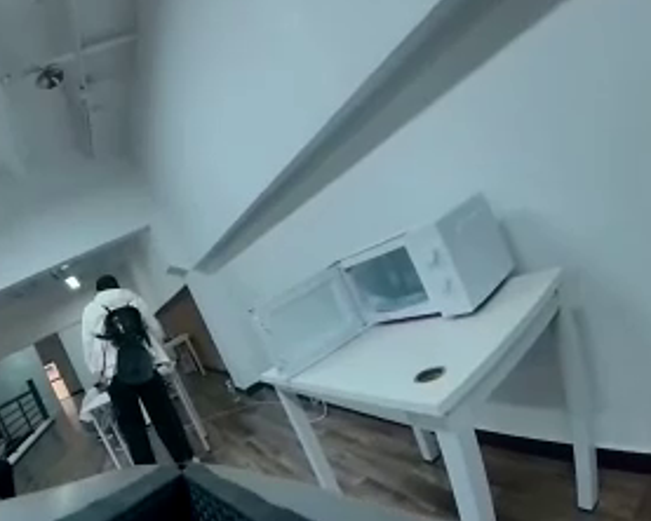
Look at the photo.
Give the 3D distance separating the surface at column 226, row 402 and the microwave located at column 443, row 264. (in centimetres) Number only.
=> 317.7
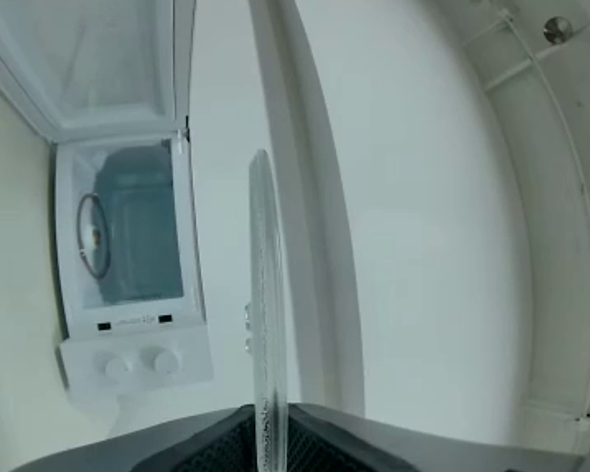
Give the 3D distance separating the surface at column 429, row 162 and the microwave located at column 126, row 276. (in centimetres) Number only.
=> 124.4
